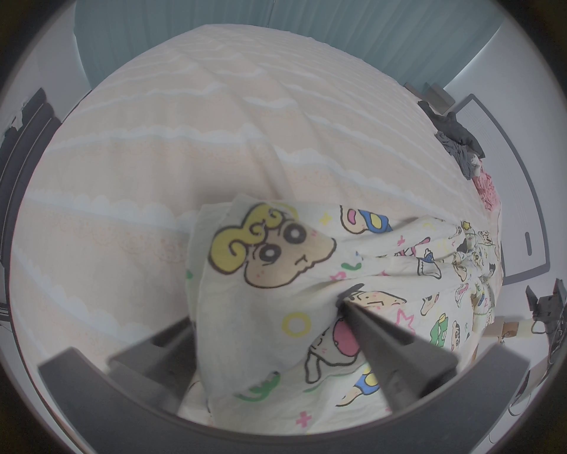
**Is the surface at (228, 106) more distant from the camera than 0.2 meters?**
nope

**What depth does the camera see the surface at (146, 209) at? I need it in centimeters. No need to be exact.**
8

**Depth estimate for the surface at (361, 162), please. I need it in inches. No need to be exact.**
6

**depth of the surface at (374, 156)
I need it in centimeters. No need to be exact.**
16

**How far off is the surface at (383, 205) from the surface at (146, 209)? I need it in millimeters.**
197

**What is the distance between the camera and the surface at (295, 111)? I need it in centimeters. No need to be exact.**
14

